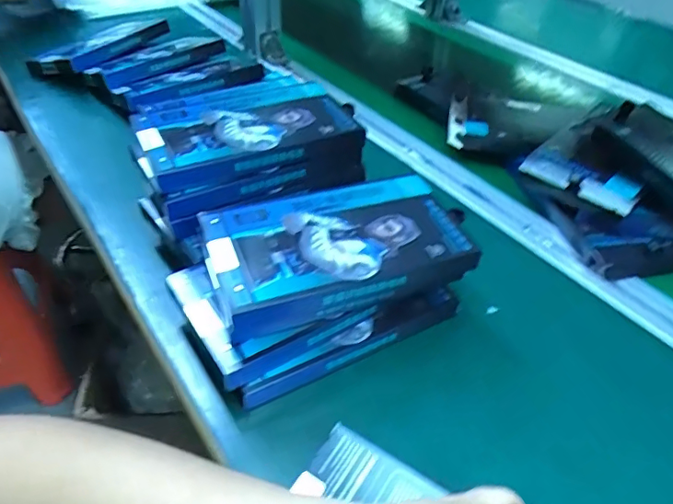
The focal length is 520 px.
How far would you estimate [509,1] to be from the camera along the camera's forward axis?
1002mm

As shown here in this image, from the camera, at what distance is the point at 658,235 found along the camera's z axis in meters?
0.414

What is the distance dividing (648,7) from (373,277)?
1270 millimetres

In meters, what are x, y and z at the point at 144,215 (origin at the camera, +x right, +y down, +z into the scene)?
(-0.154, -0.029, 0.417)

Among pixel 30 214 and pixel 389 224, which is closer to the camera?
pixel 389 224

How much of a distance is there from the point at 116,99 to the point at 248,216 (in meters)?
0.356

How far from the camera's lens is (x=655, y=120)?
474mm

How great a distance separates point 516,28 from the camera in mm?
1063

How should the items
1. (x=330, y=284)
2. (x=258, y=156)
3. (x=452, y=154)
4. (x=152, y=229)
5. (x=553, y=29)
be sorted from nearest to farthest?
1. (x=330, y=284)
2. (x=258, y=156)
3. (x=152, y=229)
4. (x=452, y=154)
5. (x=553, y=29)

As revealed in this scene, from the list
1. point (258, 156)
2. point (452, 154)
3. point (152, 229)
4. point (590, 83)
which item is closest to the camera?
point (258, 156)

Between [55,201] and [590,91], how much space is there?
766mm

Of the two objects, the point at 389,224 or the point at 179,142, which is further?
the point at 179,142

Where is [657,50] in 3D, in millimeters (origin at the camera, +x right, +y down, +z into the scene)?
(785, -494, 1273)

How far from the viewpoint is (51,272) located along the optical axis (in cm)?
130.0

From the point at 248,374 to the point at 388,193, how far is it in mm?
156

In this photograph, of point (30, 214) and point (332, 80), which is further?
point (30, 214)

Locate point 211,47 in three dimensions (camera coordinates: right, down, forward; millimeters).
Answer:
(-157, -257, 654)

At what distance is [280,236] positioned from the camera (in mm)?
327

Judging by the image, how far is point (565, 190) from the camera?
438mm

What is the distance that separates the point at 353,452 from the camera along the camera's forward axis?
269 millimetres

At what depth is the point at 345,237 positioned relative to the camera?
0.330 m

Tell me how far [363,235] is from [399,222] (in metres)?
0.028

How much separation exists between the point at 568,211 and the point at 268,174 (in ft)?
0.835
